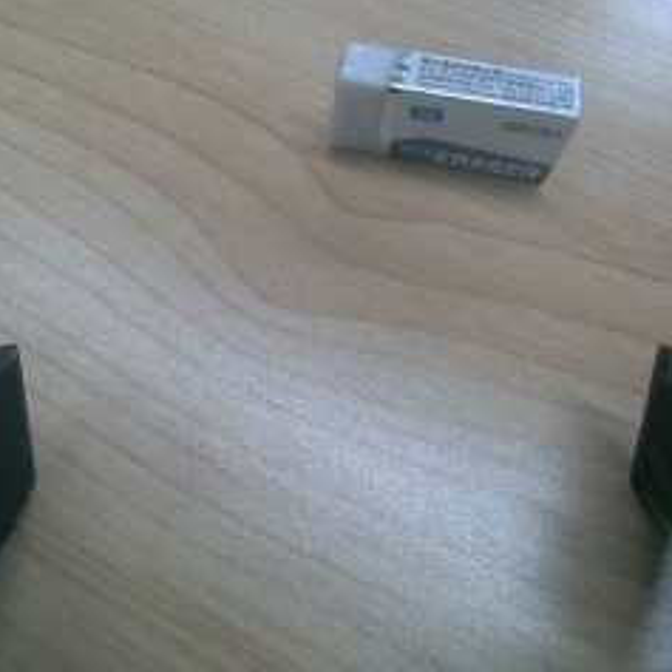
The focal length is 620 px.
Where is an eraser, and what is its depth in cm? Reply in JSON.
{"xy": [457, 114], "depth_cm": 11.0}
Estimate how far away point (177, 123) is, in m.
0.129
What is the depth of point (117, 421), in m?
0.101
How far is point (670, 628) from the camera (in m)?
0.087
